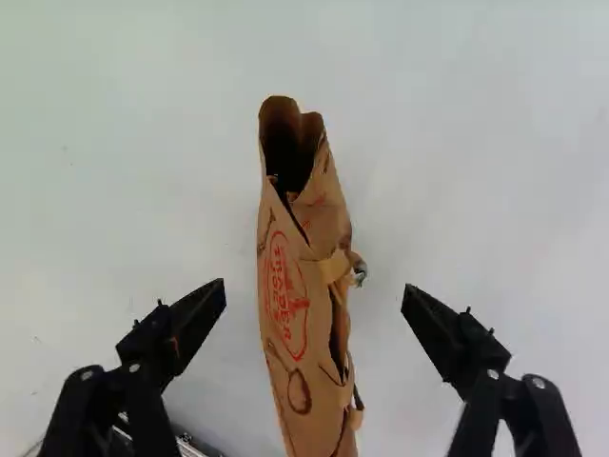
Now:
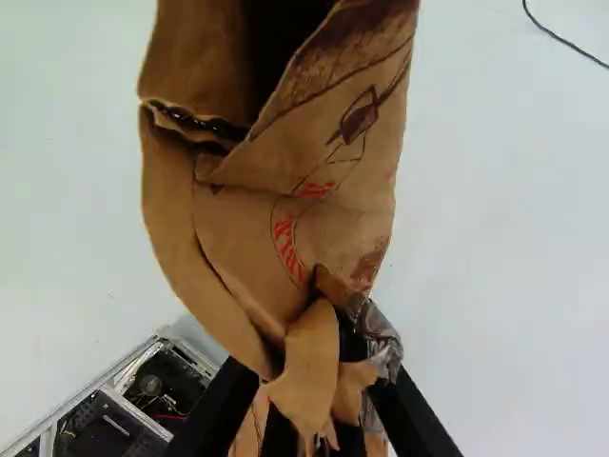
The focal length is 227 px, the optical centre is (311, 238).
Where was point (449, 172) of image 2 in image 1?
[506, 141]
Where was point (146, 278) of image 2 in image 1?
[75, 315]
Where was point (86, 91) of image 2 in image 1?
out of view
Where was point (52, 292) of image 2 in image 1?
out of view
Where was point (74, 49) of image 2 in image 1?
out of view
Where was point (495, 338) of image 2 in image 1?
[558, 373]
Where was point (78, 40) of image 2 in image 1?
out of view
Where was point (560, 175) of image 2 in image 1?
out of view
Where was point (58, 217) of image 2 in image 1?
out of view
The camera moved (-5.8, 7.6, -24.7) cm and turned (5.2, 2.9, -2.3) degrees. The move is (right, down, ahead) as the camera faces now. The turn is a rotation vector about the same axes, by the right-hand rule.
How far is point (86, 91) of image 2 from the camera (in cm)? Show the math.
In image 1: out of view, so can't triangulate
Depth by eye ≈ 69.6 cm
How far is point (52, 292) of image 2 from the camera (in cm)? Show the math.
In image 1: out of view, so can't triangulate
Depth by eye ≈ 69.4 cm
